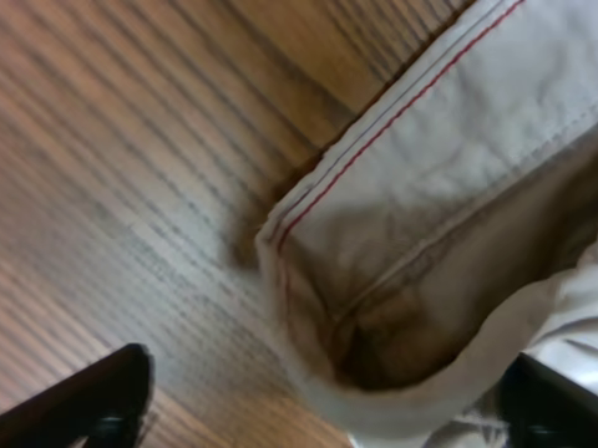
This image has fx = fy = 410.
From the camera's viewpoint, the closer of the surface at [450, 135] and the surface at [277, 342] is the surface at [450, 135].
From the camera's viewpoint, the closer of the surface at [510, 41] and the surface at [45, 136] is the surface at [510, 41].
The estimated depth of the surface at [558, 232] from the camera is 4.2 inches.
